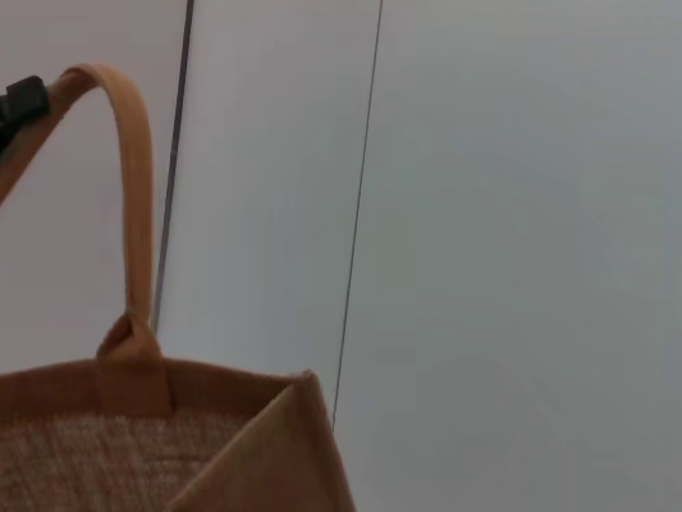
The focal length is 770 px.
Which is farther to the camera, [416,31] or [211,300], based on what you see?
[211,300]

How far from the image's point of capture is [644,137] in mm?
463

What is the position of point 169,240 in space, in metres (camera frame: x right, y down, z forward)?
(-0.216, -0.020, 0.977)

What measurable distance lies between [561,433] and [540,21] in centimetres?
27.7

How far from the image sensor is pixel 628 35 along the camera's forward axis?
18.77 inches

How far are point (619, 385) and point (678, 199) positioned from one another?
121 millimetres

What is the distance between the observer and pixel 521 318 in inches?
21.37

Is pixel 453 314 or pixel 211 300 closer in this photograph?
pixel 453 314

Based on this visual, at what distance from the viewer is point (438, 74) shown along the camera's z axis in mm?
618

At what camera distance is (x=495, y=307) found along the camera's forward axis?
1.847ft

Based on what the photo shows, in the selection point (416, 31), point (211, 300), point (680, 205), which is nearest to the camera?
point (680, 205)

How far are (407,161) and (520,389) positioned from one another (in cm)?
21.1

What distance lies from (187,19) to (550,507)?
2.302 ft

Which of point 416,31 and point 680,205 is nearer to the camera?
point 680,205

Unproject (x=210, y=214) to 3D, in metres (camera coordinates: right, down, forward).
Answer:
(-0.152, -0.048, 0.905)

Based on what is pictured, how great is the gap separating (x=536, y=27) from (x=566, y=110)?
0.217 ft

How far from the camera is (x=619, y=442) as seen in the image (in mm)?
482

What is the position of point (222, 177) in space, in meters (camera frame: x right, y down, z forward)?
(-0.136, -0.090, 0.888)

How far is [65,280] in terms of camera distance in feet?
2.928

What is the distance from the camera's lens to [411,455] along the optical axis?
0.625 meters

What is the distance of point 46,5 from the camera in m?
0.825

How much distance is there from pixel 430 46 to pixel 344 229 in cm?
17.9

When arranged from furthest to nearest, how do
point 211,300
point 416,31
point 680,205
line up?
point 211,300 > point 416,31 > point 680,205
